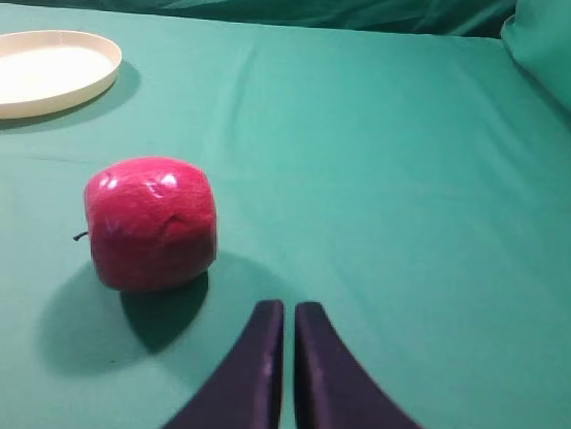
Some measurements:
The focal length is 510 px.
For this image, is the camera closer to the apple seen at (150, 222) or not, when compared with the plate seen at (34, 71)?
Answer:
yes
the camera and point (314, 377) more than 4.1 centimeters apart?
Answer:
yes
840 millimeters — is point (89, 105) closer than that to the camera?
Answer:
yes
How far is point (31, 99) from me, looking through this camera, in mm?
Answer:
441 millimeters
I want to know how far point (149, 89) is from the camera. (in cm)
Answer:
51 centimeters
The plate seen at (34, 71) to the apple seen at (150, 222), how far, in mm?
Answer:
366 millimeters
